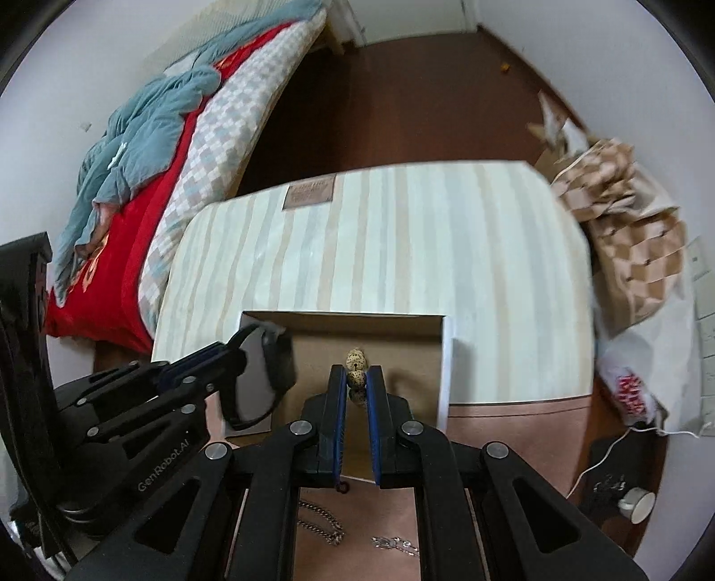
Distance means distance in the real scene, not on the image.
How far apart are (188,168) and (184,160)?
0.044 metres

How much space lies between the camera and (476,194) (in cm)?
26.9

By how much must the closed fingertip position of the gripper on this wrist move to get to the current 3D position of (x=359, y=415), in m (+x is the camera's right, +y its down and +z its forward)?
(0.003, 0.068, 0.114)

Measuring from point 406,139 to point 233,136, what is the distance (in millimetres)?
677

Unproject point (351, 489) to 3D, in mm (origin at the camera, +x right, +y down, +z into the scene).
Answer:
(-4, 181, 225)

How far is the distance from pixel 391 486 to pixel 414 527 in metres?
0.209

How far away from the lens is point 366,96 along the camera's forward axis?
1.094 metres

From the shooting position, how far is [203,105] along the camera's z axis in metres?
0.574

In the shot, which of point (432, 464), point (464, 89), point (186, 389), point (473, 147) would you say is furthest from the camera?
point (464, 89)

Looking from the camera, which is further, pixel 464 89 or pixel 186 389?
pixel 464 89

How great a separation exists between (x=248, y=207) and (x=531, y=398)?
1.446 feet

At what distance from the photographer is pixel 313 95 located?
4.085 feet

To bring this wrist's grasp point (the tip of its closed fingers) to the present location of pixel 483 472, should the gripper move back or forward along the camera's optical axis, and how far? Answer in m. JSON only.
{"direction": "back", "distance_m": 0.069}

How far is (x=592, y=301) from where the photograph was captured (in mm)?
203

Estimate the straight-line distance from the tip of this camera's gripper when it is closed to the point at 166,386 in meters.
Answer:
0.115

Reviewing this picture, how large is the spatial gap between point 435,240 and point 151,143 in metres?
0.719

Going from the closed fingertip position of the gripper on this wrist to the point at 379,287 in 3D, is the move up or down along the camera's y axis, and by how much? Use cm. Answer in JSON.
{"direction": "up", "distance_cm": 5.3}

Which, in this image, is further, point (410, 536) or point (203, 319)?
point (203, 319)

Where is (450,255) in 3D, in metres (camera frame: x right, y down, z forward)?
(0.095, -0.048, 0.263)

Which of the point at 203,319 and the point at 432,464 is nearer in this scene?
the point at 432,464

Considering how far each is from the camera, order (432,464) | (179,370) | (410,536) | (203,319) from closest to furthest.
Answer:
(432,464)
(179,370)
(410,536)
(203,319)

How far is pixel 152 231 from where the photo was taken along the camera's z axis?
420 millimetres

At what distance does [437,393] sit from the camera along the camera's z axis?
0.227 metres

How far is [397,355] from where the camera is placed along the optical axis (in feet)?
0.817

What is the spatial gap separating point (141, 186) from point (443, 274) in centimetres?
74.0

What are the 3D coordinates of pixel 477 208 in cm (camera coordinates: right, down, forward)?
(13.2, -10.3, 26.5)

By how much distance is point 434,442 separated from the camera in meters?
0.071
